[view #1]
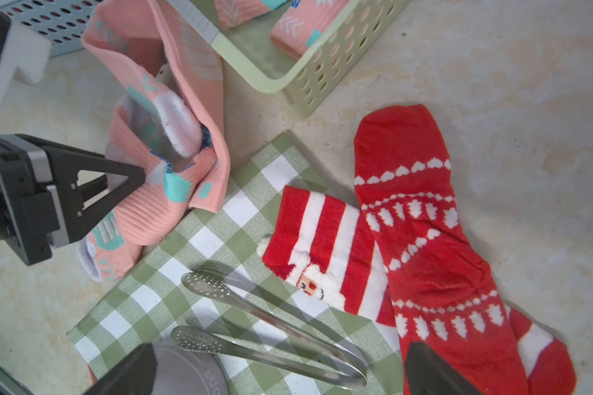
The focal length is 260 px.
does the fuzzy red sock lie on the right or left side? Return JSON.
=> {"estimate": "right"}
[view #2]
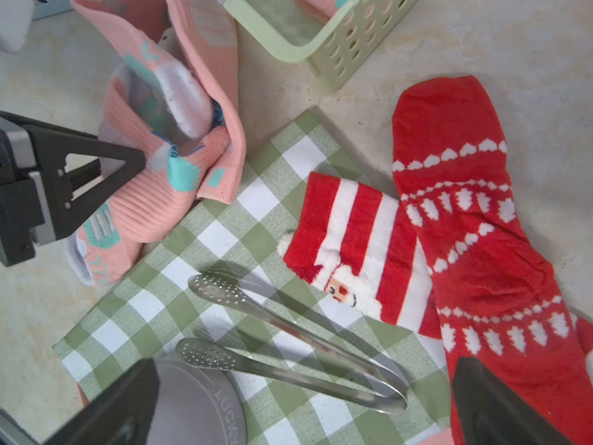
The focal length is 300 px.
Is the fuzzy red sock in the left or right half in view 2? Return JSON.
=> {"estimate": "right"}
